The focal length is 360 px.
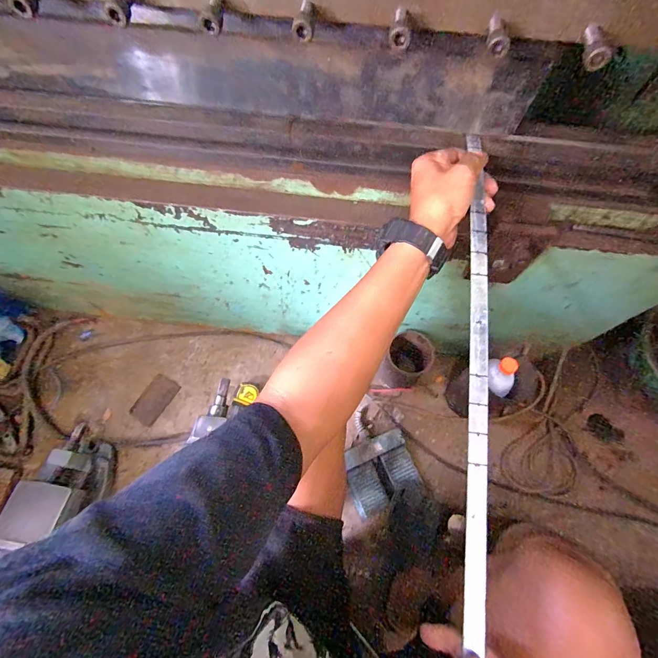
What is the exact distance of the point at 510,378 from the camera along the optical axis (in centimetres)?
71.8

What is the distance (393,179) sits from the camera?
47.2cm

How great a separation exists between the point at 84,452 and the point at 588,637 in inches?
35.81

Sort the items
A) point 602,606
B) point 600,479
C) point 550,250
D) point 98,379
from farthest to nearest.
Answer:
point 98,379 > point 600,479 > point 550,250 > point 602,606

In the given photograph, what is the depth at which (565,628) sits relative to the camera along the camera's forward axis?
309 millimetres

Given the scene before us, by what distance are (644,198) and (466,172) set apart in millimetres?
287

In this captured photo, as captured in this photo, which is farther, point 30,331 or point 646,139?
point 30,331

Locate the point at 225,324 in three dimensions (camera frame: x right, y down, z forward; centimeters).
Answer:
(-27.5, -1.2, 94.7)

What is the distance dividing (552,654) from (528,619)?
2.5cm

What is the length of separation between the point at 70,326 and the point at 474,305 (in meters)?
1.021

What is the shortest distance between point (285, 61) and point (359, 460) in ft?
2.482

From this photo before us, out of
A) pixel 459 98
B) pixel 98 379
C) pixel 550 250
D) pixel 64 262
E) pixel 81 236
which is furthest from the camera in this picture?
pixel 98 379

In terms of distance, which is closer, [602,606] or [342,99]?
[602,606]

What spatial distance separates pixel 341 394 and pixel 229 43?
14.75 inches

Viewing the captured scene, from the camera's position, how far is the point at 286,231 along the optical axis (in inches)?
21.05

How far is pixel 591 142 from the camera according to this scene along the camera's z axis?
416 millimetres

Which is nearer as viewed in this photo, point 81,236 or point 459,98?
point 459,98

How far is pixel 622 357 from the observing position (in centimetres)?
85.6

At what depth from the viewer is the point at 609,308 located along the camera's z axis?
2.069ft

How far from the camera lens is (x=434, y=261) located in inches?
14.99

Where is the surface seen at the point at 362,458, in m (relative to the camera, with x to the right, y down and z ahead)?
(0.079, 0.305, 0.833)

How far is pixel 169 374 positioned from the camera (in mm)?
913

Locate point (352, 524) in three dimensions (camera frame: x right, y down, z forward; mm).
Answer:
(54, 442, 800)
